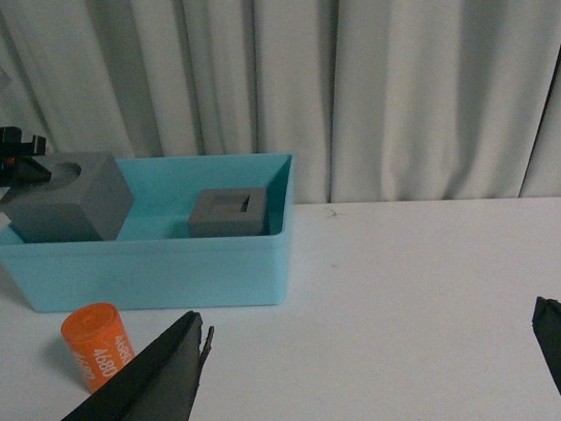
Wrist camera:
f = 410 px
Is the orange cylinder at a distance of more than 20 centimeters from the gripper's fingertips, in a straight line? Yes.
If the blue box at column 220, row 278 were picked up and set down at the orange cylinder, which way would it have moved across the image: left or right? left
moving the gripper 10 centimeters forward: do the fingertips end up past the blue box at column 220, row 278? No.
